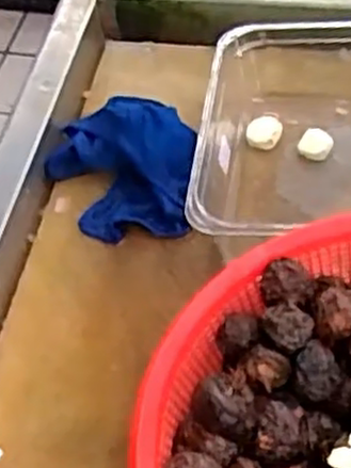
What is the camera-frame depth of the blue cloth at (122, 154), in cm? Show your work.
Edge pixels: (44, 170), (191, 170)
True size across the line of sight ≈ 11.9 cm
Apparent size = 191 - 44 = 147 px
Focal length ≈ 770 px
Distance = focal length * true size / apparent size = 770 * 11.9 / 147 = 62.3 cm
